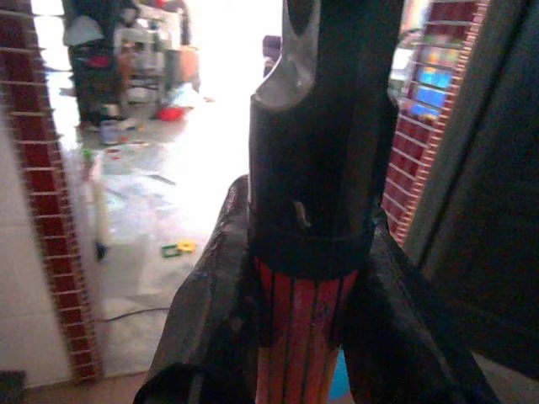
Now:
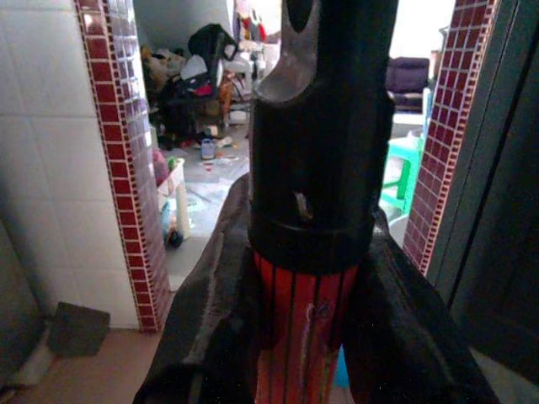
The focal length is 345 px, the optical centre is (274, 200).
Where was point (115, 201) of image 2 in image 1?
[38, 225]
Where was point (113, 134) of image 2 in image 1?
[33, 130]
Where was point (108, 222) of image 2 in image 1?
[23, 253]
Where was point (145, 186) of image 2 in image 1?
[77, 199]
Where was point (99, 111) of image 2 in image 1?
[10, 94]
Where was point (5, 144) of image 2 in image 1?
out of view
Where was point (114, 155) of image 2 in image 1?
[35, 160]
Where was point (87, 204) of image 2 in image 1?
out of view
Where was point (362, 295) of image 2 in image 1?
on the gripper
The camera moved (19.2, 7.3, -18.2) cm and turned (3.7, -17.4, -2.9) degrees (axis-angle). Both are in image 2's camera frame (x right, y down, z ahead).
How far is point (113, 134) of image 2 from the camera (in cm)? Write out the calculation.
Same point in image 1: (33, 130)
Lens distortion: small
With the camera's turn undone = (33, 130) rotated by (-3.7, 17.4, 2.9) degrees = (169, 153)
Shift in x = 169 - 113 = 56 px
Pixels from centre = 169 - 274 = -105 px
Depth = (focal length · move right - pixels from centre · move ahead) / shift = (345 · 19.2 - (-105) · (-18.2)) / 56 = (6624 - 1911) / 56 = 4713 / 56 = 84.2 cm
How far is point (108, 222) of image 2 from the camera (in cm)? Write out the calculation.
Same point in image 1: (23, 253)
Lens distortion: small
With the camera's turn undone = (23, 253) rotated by (-3.7, 17.4, 2.9) degrees = (154, 258)
Shift in x = 154 - 108 = 46 px
Pixels from centre = 154 - 274 = -120 px
Depth = (focal length · move right - pixels from centre · move ahead) / shift = (345 · 19.2 - (-120) · (-18.2)) / 46 = (6624 - 2184) / 46 = 4440 / 46 = 96.5 cm
